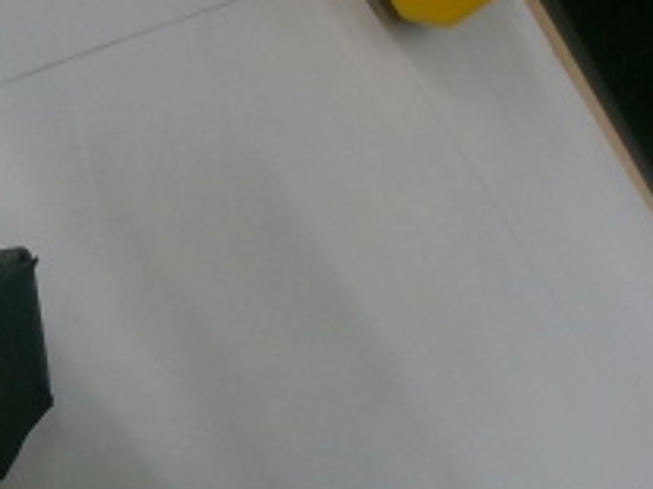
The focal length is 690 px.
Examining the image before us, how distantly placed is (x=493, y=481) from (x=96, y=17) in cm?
14.7

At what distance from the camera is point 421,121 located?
22.2 centimetres

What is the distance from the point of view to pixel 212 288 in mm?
136

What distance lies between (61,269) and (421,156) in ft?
0.422

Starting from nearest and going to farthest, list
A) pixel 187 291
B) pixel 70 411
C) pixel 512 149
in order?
1. pixel 70 411
2. pixel 187 291
3. pixel 512 149

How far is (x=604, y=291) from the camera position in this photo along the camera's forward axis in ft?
0.924

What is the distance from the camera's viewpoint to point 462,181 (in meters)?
0.228

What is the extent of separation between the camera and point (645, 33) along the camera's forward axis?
1.570 m

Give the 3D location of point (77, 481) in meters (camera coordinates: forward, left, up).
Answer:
(0.103, 0.038, -0.036)

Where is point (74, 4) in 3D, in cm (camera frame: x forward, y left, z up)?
(13.7, 5.0, 4.8)

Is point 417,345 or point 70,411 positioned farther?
point 417,345

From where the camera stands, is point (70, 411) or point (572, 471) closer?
point (70, 411)

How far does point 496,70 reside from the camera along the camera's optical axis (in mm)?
284

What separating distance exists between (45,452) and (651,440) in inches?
9.28

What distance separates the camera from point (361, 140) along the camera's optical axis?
193 millimetres

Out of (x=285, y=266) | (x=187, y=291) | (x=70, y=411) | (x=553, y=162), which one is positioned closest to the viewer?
(x=70, y=411)

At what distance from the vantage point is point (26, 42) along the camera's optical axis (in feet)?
0.411

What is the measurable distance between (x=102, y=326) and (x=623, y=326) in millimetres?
233

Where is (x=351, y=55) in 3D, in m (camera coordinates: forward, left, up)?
(0.206, -0.008, 0.057)

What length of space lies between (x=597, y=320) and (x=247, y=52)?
6.92 inches

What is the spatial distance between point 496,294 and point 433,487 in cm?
7.5

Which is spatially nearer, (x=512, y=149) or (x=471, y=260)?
(x=471, y=260)

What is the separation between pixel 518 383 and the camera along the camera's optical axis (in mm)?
207
